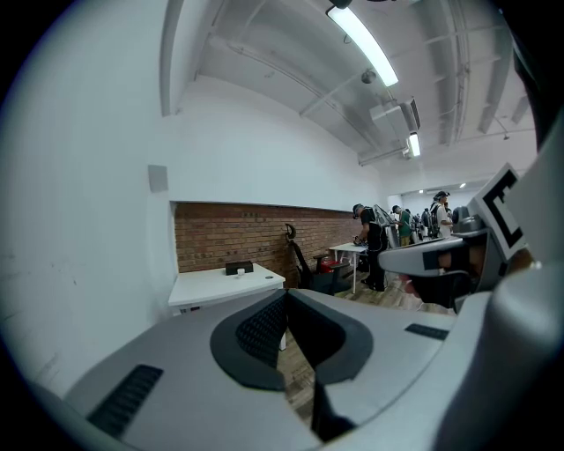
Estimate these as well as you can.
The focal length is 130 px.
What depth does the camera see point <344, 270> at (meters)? I'd estimate 2.53 m.
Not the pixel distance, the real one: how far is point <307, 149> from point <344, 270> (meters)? It comes to 2.40 m.
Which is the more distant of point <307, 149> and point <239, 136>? I'd go with point <307, 149>.
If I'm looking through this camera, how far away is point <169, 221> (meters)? Its depth is about 0.91 m.
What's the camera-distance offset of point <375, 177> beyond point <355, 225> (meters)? 0.93 m, approximately.
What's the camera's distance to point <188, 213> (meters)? Maybe 1.12 m.
